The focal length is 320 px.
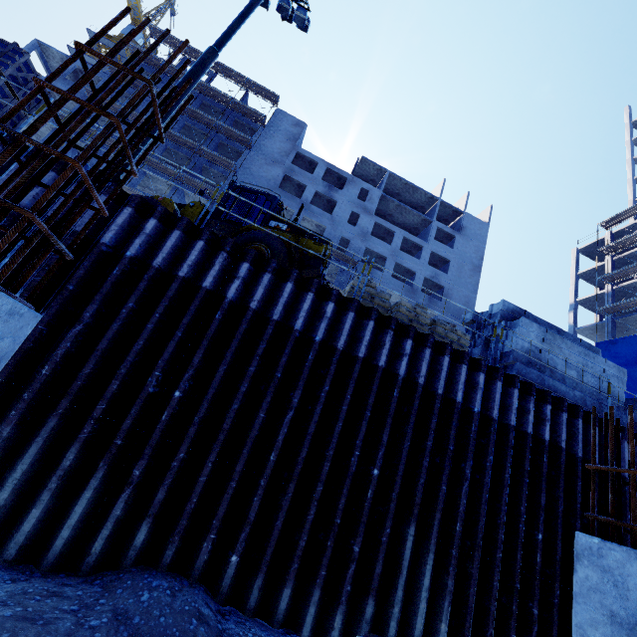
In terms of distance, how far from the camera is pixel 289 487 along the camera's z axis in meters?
5.68

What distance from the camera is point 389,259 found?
1481 inches

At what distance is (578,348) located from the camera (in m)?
9.72

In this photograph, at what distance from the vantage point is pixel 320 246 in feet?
33.7

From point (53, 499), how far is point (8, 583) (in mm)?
980

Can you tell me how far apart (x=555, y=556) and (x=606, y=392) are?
530 cm

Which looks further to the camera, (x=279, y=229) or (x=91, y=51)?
(x=279, y=229)

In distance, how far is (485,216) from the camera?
46000 millimetres

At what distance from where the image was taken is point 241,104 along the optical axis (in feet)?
118

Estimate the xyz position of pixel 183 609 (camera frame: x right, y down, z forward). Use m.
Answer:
(-1.85, 3.98, 4.36)

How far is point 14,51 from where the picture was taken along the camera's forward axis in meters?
7.60

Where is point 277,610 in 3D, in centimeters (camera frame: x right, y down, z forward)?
(-66, 469, 511)

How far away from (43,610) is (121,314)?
4.05 metres

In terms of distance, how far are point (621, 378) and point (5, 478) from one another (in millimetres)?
14886

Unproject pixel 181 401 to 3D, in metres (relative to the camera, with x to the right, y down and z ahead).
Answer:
(-2.42, 1.47, 5.64)

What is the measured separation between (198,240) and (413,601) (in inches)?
314

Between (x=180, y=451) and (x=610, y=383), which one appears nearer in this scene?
(x=180, y=451)

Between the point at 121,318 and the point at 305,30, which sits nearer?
the point at 121,318

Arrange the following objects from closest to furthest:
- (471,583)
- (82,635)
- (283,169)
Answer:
1. (82,635)
2. (471,583)
3. (283,169)

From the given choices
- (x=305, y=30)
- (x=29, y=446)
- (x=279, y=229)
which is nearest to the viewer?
(x=29, y=446)

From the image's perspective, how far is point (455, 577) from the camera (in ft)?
20.2

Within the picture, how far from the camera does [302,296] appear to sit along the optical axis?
6.93 meters

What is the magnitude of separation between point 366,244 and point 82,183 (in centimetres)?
3688
